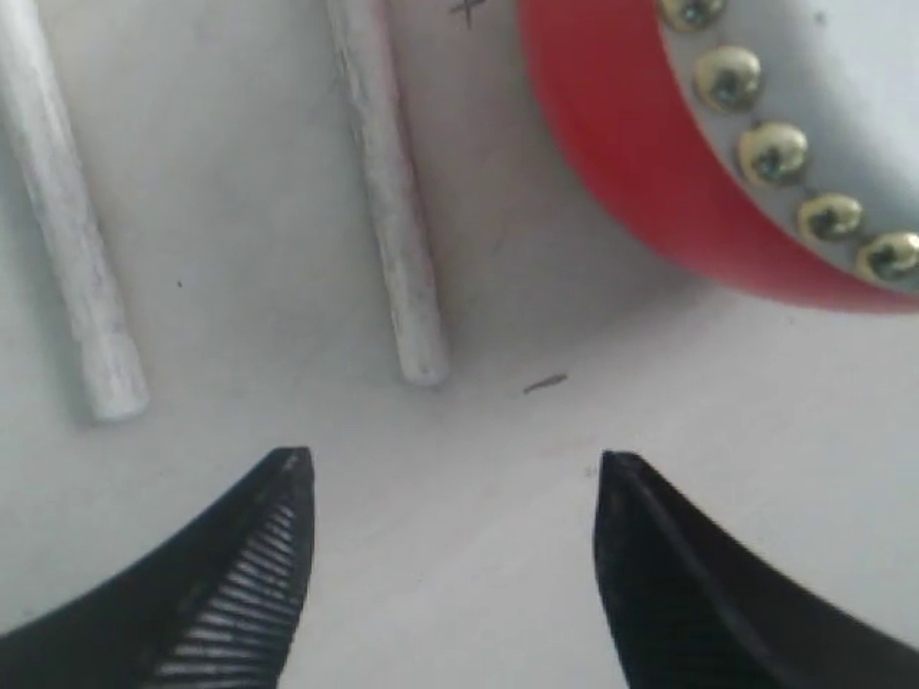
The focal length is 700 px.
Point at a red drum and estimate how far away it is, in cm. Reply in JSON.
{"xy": [619, 158], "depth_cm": 13.3}
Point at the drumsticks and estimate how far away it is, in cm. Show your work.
Position in the image: (395, 201)
Endpoints: (368, 195), (417, 186)
Size in the image = sqrt((417 - 368)^2 + (195 - 186)^2) = 50 px
True size: about 1.4 cm
Depth = focal length * true size / size in the image = 700 * 1.4 / 50 = 19.6 cm
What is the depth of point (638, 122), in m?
0.120
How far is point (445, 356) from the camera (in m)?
0.204
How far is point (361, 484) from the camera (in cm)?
20.8
